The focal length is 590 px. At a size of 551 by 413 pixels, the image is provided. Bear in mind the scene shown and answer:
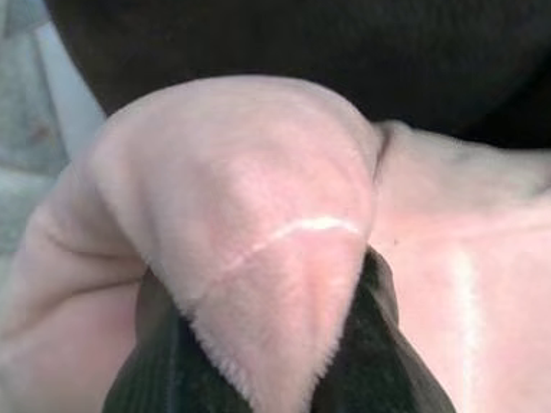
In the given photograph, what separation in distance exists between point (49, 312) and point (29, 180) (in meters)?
0.384

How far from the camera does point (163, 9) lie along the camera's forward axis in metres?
0.203

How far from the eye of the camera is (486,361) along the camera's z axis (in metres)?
0.116

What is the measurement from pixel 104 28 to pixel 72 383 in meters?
0.152

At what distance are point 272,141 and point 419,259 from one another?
0.214 feet

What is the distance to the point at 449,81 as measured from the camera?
0.804 feet

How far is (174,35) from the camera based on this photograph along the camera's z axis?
217mm

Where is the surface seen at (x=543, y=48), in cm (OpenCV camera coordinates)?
(10.2, -6.0, 23.5)

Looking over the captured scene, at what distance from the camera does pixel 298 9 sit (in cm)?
20.1

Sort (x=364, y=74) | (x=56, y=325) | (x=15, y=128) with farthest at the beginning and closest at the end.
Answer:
(x=15, y=128) > (x=364, y=74) > (x=56, y=325)

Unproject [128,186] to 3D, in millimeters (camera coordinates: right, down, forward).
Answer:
(-19, -3, 75)

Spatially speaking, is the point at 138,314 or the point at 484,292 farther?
the point at 484,292

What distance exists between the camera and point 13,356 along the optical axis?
117mm

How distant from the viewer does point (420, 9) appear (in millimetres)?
203

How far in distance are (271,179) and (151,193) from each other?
0.016 meters

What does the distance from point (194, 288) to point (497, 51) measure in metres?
0.204

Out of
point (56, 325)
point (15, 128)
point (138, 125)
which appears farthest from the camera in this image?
point (15, 128)

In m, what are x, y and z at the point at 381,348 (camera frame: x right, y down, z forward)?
(0.011, 0.015, 0.060)

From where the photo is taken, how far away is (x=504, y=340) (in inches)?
4.71

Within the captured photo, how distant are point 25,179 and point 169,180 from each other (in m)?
0.440

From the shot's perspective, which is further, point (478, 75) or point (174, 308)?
point (478, 75)

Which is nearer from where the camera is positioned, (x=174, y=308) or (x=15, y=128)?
(x=174, y=308)

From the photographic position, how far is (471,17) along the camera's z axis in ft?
0.684
